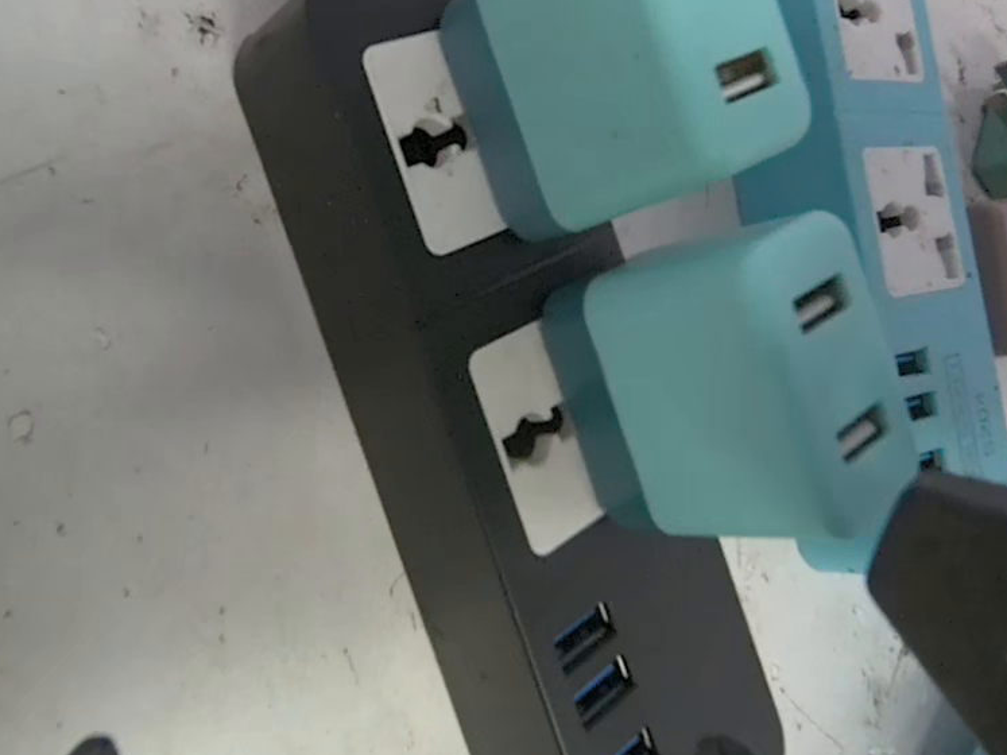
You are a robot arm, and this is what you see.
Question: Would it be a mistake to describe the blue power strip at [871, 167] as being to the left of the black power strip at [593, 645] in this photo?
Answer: yes

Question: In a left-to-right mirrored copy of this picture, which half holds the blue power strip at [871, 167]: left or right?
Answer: left

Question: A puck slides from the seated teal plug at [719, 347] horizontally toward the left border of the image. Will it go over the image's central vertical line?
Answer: yes

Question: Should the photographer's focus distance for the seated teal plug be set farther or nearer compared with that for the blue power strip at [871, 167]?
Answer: nearer

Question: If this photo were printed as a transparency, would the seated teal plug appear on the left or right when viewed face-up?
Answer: right

